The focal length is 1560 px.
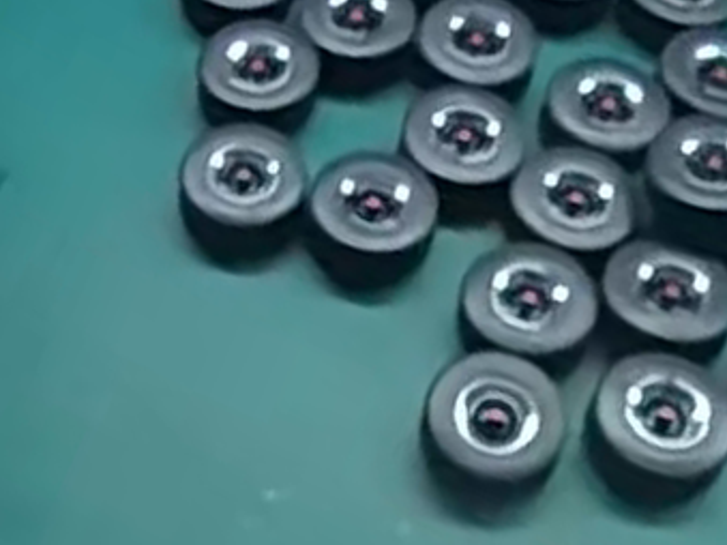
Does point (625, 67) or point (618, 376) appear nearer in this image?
point (618, 376)

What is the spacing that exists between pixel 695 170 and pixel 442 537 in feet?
0.413

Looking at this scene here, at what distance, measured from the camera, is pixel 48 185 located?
47.1 cm

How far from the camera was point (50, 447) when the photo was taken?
427 millimetres

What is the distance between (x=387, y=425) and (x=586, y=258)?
7.4 cm

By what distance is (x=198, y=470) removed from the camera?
0.427 meters

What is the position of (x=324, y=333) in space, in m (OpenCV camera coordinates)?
(-0.012, 0.018, 0.454)

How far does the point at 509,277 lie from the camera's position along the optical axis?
0.442m

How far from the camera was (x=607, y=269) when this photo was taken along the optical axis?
447 millimetres

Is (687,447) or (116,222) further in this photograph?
(116,222)

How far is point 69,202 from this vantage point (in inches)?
18.50

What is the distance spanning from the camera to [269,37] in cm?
48.2

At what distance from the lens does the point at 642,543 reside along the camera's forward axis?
0.436m

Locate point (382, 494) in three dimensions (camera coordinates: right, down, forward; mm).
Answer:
(5, 59, 424)

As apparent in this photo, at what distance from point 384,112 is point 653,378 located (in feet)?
0.378

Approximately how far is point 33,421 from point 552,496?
0.472 feet

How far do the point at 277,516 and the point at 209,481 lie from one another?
0.069ft

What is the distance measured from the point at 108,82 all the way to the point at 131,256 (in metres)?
0.066

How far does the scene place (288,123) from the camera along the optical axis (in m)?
0.475

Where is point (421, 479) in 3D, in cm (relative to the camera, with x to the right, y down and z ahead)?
(1.5, 5.5, 42.7)
